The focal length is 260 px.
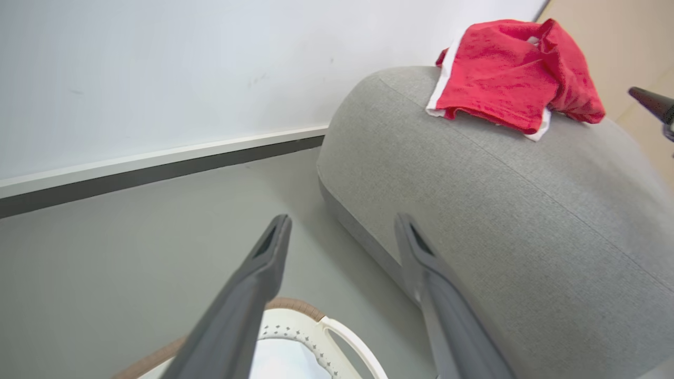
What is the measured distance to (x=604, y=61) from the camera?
964 millimetres

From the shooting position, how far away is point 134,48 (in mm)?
356

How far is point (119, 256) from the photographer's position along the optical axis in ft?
1.292

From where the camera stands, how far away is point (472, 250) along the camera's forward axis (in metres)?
0.331

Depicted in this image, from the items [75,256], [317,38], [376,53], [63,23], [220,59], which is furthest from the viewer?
[376,53]

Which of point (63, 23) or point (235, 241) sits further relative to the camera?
point (235, 241)

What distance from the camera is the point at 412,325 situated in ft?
1.553

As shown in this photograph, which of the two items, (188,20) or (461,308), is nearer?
(461,308)

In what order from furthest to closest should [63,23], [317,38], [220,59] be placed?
1. [317,38]
2. [220,59]
3. [63,23]

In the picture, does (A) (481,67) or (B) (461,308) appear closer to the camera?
(B) (461,308)

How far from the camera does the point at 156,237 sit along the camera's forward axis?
436 millimetres

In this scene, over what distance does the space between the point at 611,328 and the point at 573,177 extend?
0.170 m

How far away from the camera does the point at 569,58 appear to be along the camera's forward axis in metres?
0.333

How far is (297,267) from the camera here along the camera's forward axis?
0.482 meters

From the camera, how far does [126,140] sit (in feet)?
1.418

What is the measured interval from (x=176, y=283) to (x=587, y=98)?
0.668 m

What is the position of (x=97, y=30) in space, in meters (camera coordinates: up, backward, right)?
(0.225, -0.317, -0.316)

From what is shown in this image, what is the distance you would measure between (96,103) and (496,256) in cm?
60.1

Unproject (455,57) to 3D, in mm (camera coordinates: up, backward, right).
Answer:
(223, -392, 182)

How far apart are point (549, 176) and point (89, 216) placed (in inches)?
27.06

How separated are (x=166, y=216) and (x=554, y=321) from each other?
607 mm

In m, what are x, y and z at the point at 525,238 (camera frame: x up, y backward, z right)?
(-0.044, -0.292, 0.217)

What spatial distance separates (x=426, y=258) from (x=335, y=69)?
65.7 cm
